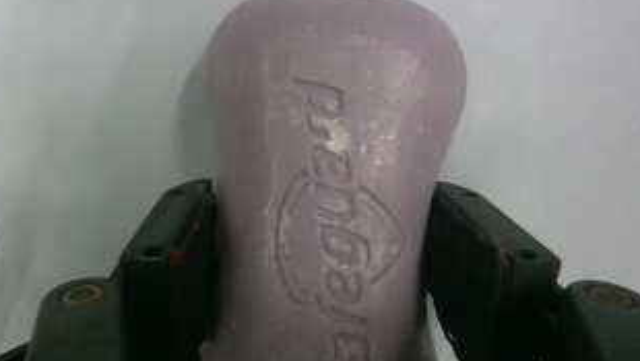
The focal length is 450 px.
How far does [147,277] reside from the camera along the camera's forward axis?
0.211ft

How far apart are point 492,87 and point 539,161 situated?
21mm

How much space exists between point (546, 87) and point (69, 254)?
12.3 cm

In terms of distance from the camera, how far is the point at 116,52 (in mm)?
105

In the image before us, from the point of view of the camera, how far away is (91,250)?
105 mm

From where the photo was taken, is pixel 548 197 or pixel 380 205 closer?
pixel 380 205

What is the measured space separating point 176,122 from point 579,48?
3.85 inches

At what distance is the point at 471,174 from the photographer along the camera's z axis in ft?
0.369

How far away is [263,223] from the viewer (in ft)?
0.245

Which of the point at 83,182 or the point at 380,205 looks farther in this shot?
the point at 83,182

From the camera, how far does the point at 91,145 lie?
10.4 centimetres

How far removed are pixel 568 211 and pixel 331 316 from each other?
0.073 metres

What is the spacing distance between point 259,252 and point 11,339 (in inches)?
3.06

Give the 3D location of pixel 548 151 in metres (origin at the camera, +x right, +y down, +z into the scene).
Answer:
(0.055, -0.007, 0.114)

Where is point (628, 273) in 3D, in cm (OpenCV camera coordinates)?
(7.5, 2.3, 11.6)

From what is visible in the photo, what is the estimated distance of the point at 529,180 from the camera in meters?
0.114

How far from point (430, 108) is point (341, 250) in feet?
0.094

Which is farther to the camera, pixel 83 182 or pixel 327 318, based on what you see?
pixel 83 182

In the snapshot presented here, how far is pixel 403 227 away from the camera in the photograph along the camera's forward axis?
0.078 meters

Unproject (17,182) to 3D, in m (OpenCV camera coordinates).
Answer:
(-0.074, 0.000, 0.103)

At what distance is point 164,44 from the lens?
0.106 metres
